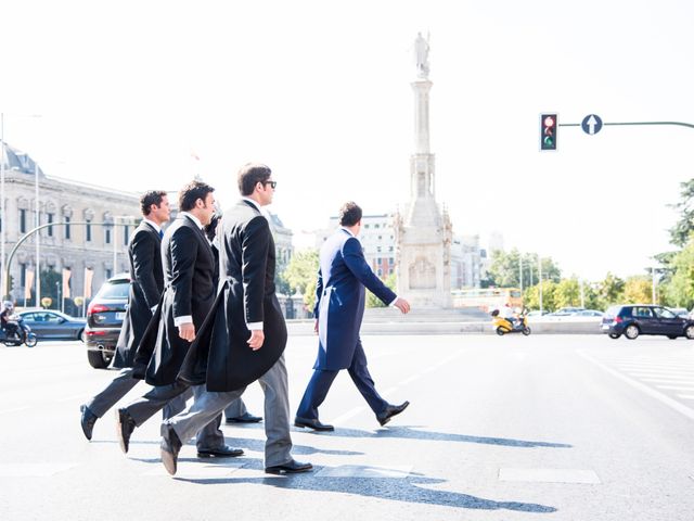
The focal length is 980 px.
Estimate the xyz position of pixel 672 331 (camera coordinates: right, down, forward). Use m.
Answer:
(12.91, 2.81, 38.88)

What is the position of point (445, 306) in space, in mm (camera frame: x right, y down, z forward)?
(6003, 2819, 60031)

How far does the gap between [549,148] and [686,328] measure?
746 inches

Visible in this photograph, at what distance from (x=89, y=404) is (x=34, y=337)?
92.6 ft

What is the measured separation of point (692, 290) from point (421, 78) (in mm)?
20539

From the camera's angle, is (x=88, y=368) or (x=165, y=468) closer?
(x=165, y=468)

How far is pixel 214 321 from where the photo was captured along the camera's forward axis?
6516 mm

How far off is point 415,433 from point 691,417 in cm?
333

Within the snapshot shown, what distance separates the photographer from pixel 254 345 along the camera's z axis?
248 inches

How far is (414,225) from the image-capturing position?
197 ft

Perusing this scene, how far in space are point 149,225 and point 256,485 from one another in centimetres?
290

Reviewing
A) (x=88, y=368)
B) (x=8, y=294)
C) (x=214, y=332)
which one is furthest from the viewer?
(x=8, y=294)

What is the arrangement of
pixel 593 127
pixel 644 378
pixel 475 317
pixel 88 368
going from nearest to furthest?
pixel 644 378, pixel 88 368, pixel 593 127, pixel 475 317

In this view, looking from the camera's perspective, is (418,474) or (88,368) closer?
(418,474)

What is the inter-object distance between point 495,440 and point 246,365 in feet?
9.94

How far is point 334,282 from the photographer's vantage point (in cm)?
911

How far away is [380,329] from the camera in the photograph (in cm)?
5066

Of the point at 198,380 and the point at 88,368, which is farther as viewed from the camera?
the point at 88,368

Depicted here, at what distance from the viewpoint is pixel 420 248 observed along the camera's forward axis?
6062 cm

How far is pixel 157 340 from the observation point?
6.92 metres

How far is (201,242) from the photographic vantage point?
696cm

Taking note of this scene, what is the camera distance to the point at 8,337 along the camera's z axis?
35.0m

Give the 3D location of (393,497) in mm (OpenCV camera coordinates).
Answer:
(277, 1424, 5898)
